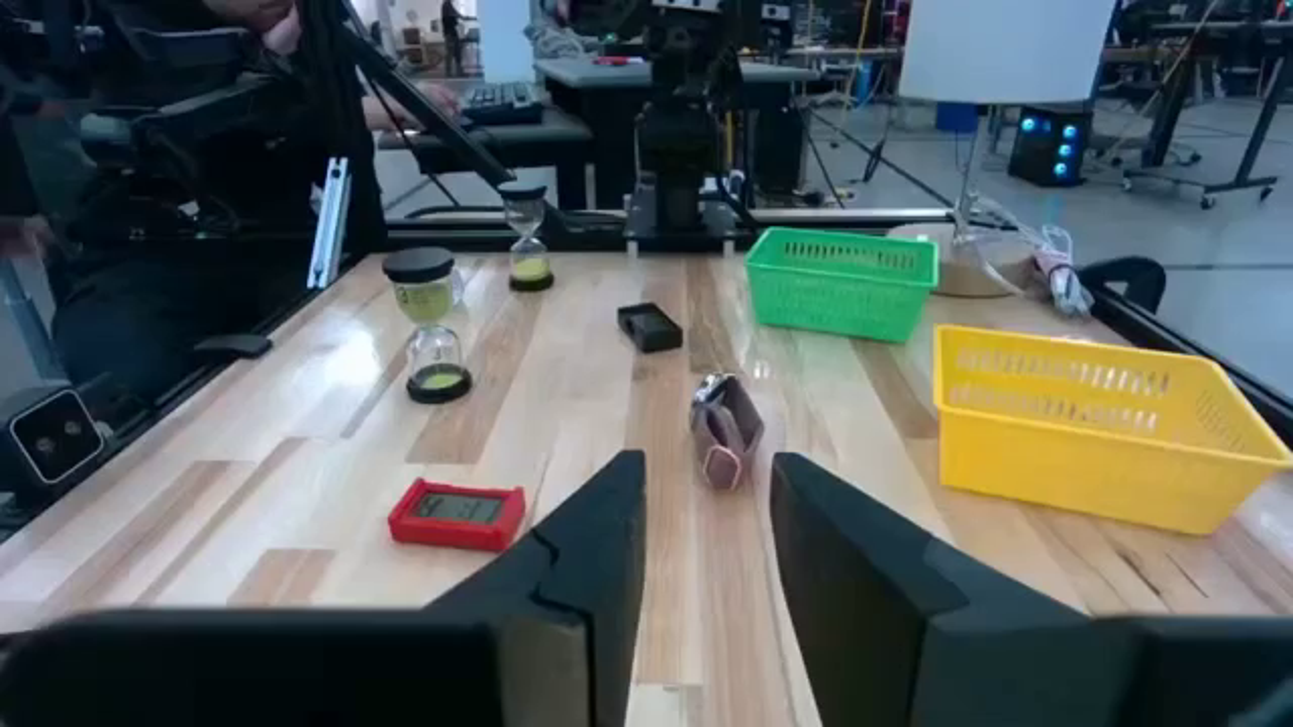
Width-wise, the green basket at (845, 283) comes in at 140mm.
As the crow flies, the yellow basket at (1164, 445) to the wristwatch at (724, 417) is 215mm.
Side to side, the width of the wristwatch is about 45mm.
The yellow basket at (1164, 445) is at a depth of 308mm.
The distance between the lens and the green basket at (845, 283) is 529mm.
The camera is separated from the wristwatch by 389mm.
